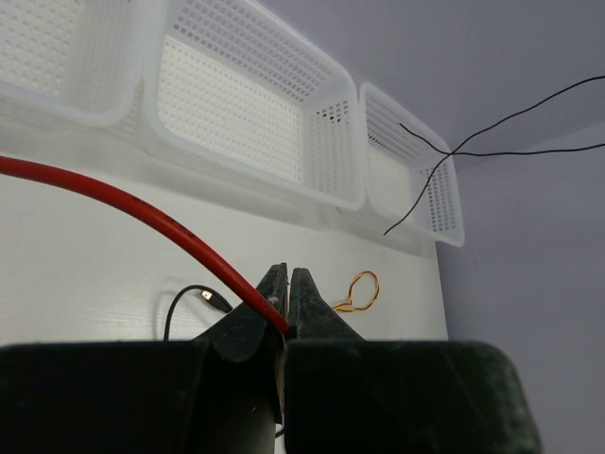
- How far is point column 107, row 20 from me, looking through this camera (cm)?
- 40.2 cm
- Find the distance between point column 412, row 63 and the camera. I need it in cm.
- 64.2 cm
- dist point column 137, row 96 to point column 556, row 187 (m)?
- 0.853 m
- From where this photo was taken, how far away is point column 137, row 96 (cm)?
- 37.0 cm
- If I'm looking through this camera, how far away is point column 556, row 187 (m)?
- 0.814 m
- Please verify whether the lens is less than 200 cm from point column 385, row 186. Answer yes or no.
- yes
